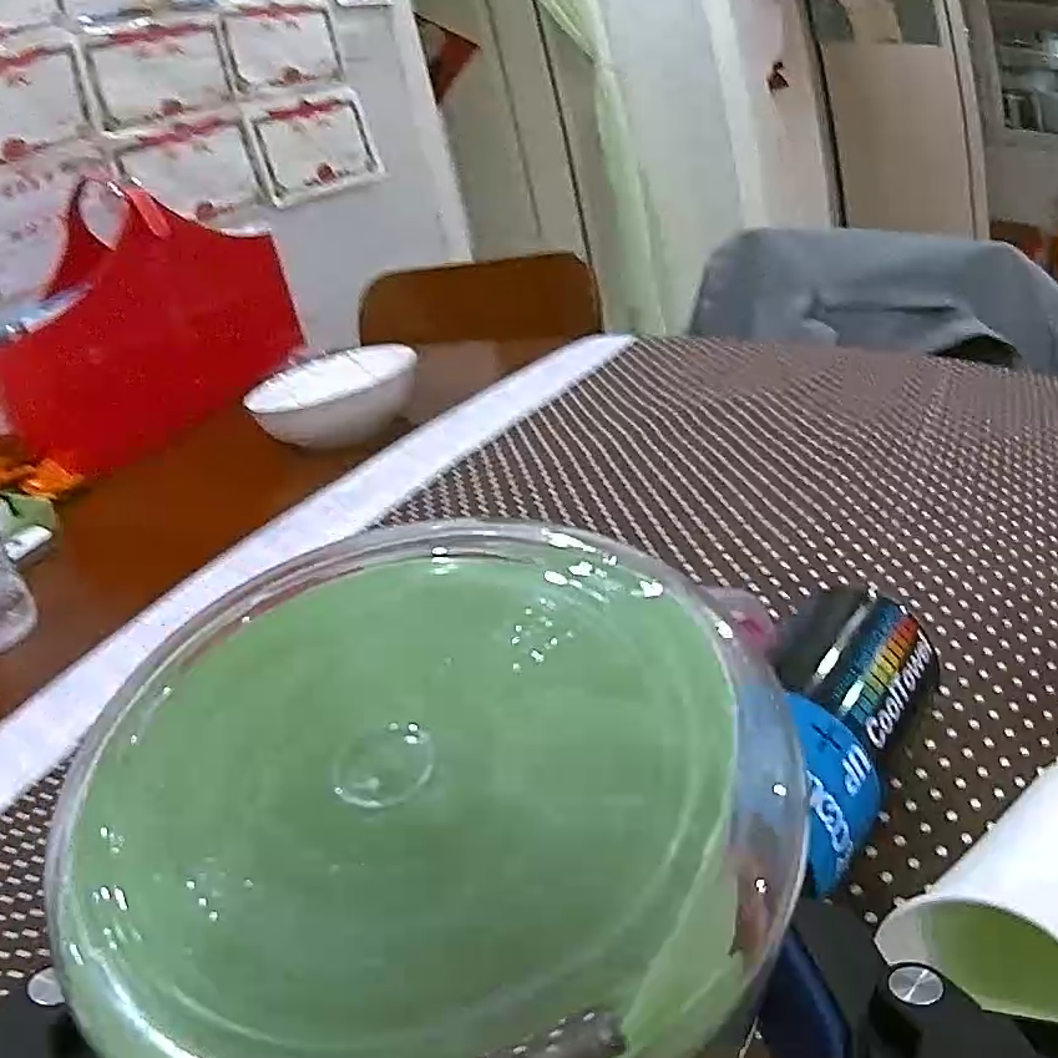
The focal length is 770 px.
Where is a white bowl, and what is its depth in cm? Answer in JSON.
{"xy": [342, 399], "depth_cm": 64.2}
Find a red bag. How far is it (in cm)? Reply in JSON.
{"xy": [182, 320], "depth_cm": 86.9}
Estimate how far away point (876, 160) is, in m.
2.801
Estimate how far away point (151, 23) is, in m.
0.850
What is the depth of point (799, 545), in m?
0.394
